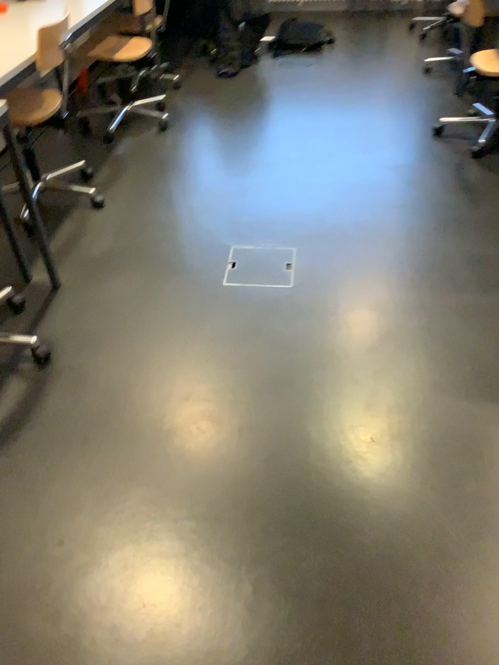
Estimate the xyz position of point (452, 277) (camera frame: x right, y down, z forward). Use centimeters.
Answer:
(81, -19, 221)

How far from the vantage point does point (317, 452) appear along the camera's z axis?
5.25ft

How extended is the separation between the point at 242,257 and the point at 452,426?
113 cm

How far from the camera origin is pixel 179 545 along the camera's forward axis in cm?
140

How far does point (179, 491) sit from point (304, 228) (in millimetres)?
1432

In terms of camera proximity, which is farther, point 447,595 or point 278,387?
point 278,387

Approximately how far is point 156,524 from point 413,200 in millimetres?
1998

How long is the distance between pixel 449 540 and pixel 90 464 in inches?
39.0

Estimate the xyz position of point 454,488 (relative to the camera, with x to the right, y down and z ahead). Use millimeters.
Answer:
(557, 440, 1491)

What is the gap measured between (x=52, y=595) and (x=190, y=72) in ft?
13.5

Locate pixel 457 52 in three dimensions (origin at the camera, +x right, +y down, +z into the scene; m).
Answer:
(1.51, -1.98, 3.99)

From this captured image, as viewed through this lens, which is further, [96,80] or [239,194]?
[96,80]

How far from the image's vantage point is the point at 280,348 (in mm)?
1934

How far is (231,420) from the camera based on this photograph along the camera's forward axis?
170 centimetres

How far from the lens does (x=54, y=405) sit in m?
1.78

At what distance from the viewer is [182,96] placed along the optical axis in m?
4.01

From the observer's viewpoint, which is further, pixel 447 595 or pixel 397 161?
pixel 397 161

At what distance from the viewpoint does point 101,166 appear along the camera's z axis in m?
3.12

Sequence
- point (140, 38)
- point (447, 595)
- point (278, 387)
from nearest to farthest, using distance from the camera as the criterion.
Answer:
point (447, 595), point (278, 387), point (140, 38)

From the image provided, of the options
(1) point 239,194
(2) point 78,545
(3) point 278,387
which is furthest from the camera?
(1) point 239,194

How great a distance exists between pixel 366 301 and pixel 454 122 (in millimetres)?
1699

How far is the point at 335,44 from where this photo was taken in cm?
475

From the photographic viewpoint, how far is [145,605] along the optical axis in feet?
4.23
